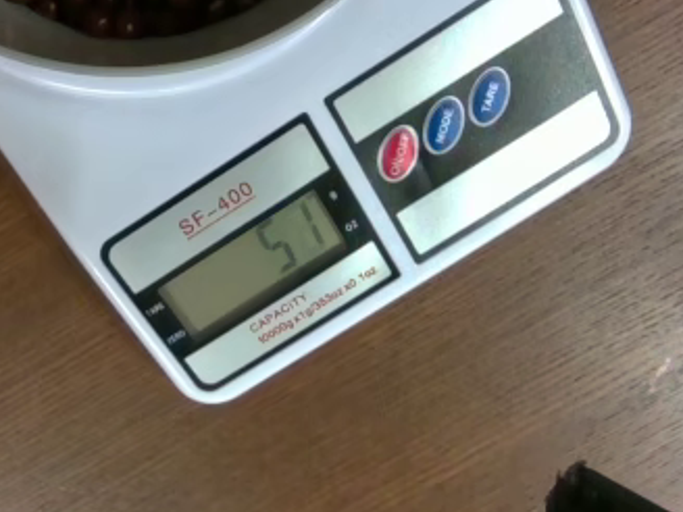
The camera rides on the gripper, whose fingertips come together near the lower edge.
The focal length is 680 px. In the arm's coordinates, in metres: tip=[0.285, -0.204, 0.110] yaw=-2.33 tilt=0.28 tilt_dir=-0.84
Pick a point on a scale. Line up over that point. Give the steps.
Scale: at (492, 175)
Where the gripper would land: (232, 314)
Offset right in the image: about 0.074 m
Offset up in the image: about 0.040 m
Image right, in the arm's axes = (cos(yaw), sin(yaw)) = (cos(-2.33), sin(-2.33)) = (-0.688, -0.725)
Image up, in the arm's axes = (-sin(yaw), cos(yaw)) = (0.725, -0.688)
Move = offset right * image right + offset up * image up = 0.074 * (-0.688, -0.725) + 0.040 * (0.725, -0.688) = (-0.022, -0.081) m
New position = tip + move = (0.285, -0.204) + (-0.022, -0.081) = (0.263, -0.285) m
Distance to move = sqrt((-0.022)^2 + (-0.081)^2) = 0.084 m
Lined up before the move (within 0.02 m)? 0.084 >= 0.02, so no
